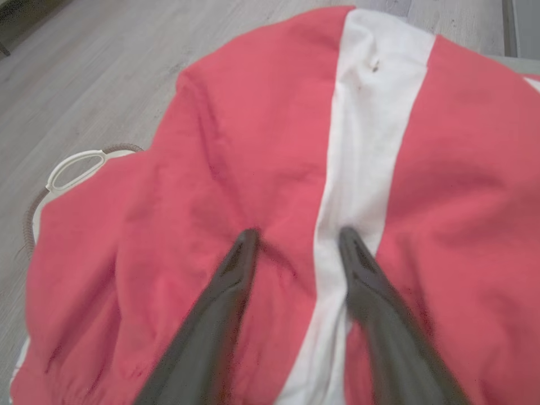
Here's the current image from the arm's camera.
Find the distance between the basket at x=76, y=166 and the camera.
It's roughly 59.9cm from the lens.
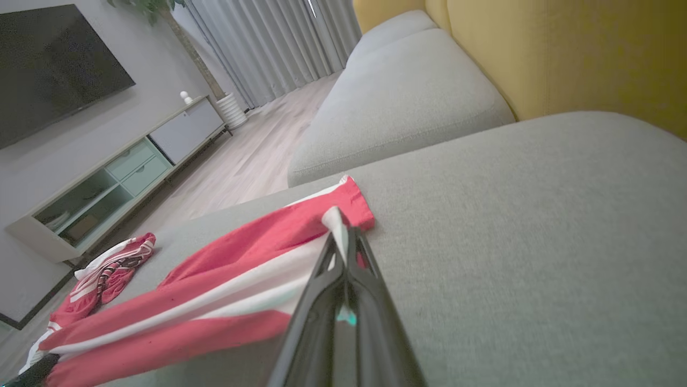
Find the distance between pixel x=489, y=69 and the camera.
It's roughly 67.5cm from the lens.
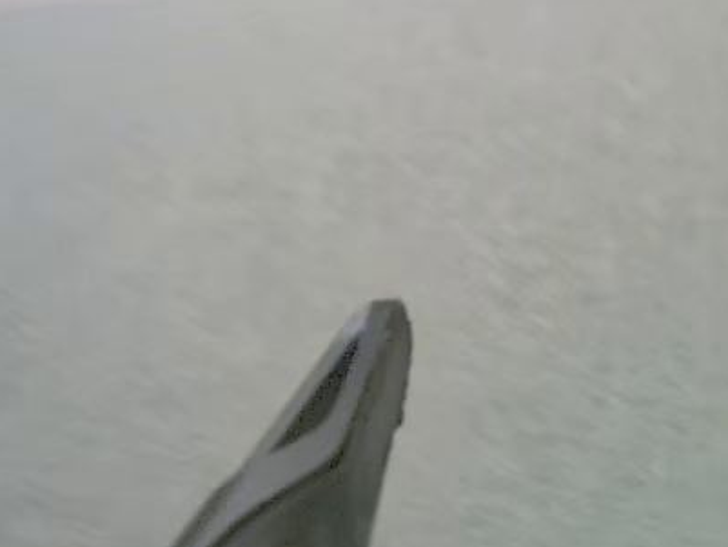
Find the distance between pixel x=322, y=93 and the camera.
It's roughly 28.9cm from the lens.
